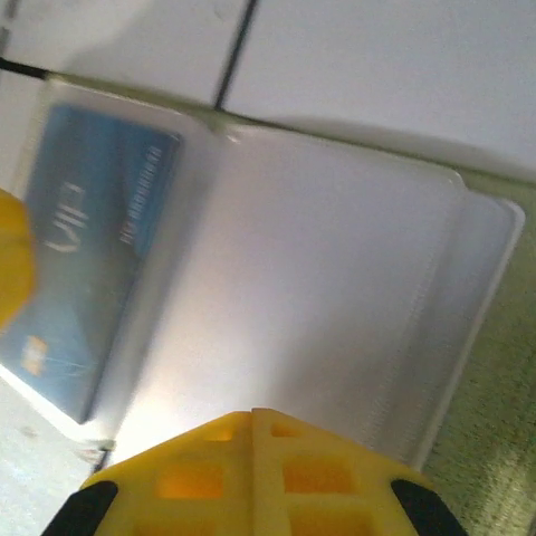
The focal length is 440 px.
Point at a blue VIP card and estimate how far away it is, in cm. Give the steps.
Position in the image: (101, 175)
Edges: (36, 390), (119, 119)
Apparent size = sqrt((119 - 36)^2 + (390 - 119)^2) = 283 px
Physical size: about 8.6 cm
Distance from the camera = focal length * physical size / apparent size = 440 * 8.6 / 283 = 13.4 cm
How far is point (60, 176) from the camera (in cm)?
13.5
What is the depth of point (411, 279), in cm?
10.3
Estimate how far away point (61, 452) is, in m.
0.146
